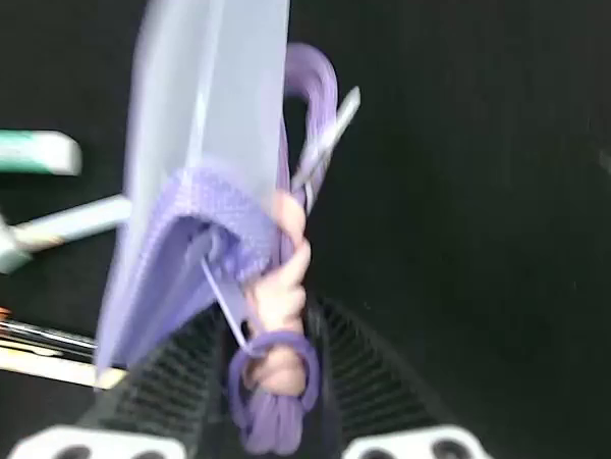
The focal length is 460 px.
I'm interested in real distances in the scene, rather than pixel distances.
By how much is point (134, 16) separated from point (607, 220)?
329 mm

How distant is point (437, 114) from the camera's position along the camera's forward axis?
29.7cm

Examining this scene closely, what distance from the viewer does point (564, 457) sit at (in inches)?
10.99

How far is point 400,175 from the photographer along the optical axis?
290 mm

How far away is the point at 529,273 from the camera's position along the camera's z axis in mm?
291

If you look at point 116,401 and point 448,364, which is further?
point 448,364

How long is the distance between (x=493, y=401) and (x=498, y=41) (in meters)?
0.233

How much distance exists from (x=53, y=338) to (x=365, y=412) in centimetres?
23.1

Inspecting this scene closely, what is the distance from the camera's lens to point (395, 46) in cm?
29.8

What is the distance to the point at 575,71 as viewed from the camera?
1.017 ft

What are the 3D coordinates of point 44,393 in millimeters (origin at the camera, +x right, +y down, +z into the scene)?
(-144, 90, 258)

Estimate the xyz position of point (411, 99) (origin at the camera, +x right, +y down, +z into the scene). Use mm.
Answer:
(69, -84, 296)

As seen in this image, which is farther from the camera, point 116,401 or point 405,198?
point 405,198

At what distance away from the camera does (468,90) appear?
30.1 cm

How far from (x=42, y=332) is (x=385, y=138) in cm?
23.0

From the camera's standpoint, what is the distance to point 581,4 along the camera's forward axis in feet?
1.037

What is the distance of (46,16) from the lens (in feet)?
0.919

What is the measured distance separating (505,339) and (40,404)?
0.274 metres

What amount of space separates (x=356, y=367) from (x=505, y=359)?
22.3cm

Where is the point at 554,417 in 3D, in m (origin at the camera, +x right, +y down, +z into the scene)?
(0.155, 0.117, 0.281)
